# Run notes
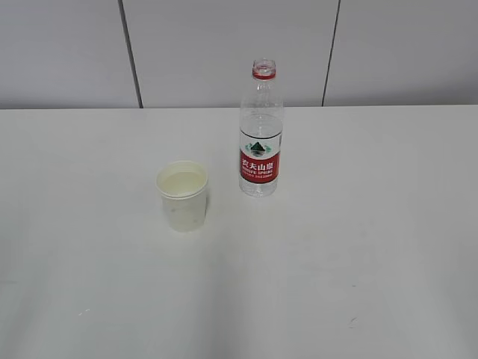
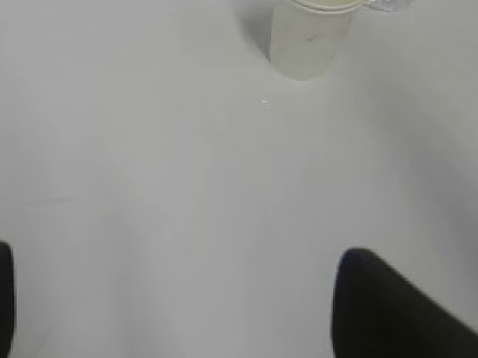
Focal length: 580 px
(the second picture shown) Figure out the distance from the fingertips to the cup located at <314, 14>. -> approximately 13.2 in
